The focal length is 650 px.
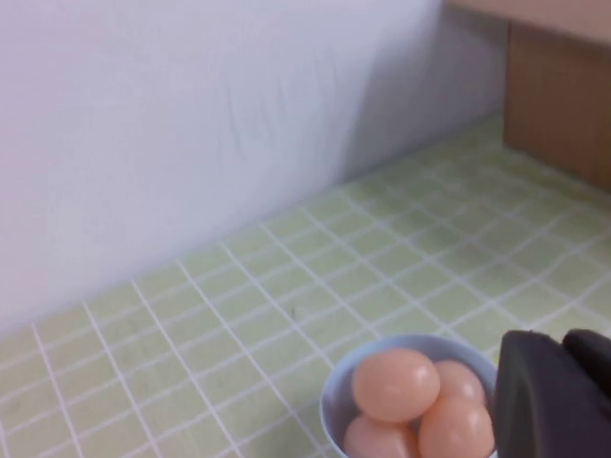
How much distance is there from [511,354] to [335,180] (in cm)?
65.1

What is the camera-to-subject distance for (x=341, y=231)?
2.239 ft

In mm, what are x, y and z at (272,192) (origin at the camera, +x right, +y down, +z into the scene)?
(-36, -39, 714)

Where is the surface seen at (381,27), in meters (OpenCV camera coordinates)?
(0.080, -0.214, 0.700)

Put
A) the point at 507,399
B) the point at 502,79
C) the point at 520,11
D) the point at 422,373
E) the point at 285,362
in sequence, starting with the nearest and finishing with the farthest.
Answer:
the point at 507,399
the point at 422,373
the point at 285,362
the point at 520,11
the point at 502,79

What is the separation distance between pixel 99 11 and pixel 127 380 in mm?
305

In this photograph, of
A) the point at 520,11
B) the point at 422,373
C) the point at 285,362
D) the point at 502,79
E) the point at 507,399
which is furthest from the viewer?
the point at 502,79

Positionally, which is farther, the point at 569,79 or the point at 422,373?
the point at 569,79

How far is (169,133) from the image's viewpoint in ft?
2.04

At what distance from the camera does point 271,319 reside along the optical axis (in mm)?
581

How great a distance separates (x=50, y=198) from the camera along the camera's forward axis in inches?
23.15

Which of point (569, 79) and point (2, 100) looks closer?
point (2, 100)

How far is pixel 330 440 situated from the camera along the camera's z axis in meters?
0.40

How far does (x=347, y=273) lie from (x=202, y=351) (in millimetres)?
155

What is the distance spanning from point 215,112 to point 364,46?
0.589 ft

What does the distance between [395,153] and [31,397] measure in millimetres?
473

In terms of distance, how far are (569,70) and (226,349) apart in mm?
429

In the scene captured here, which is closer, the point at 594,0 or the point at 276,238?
the point at 594,0

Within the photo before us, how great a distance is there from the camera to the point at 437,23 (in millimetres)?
737

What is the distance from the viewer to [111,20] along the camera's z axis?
0.55 meters

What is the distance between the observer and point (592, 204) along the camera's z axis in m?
0.65

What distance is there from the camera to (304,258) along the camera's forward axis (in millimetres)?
652

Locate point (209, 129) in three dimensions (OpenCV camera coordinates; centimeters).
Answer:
(-9.4, -9.7, 64.2)
